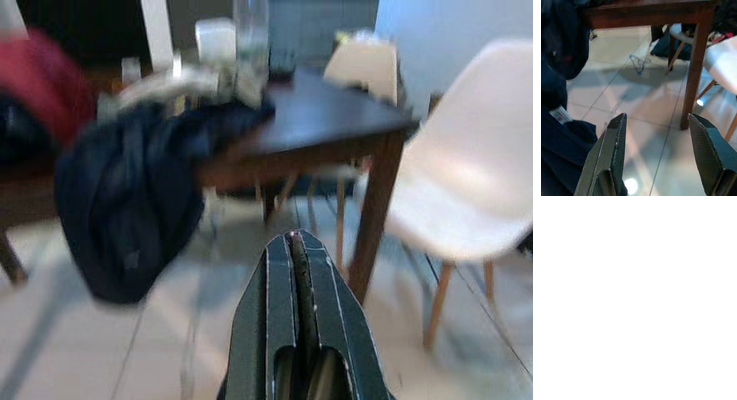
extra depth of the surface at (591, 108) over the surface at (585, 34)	61.1 cm
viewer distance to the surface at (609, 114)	109.1 cm
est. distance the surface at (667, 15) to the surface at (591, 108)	83.2 cm
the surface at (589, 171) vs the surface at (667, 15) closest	the surface at (589, 171)
